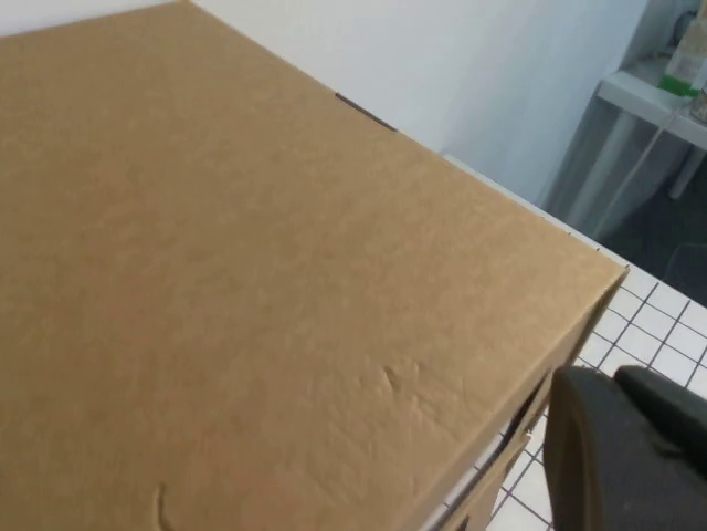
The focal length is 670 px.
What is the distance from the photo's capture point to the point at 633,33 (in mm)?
1153

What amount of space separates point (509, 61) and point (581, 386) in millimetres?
832

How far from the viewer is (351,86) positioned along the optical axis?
0.65 m

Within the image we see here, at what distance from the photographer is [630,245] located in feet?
7.41

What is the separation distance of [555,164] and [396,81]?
2.060 feet

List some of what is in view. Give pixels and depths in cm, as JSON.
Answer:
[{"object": "white shelf", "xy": [663, 100], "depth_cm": 117.3}]

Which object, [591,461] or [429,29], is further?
[429,29]

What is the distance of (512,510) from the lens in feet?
1.81

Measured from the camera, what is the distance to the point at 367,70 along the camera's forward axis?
65.2cm

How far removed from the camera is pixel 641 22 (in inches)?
45.42

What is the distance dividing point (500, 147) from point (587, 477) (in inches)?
38.12

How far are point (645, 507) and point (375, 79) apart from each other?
2.078 ft

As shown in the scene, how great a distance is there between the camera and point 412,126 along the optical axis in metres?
0.78

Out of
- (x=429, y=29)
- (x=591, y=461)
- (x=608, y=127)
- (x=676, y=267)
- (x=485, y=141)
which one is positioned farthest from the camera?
(x=676, y=267)

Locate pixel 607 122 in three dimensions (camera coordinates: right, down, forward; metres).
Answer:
(0.487, -0.292, 1.312)

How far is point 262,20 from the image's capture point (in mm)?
513

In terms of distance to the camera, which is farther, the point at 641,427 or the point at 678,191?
the point at 678,191

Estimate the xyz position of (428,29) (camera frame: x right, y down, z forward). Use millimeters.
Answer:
(74, -250, 693)
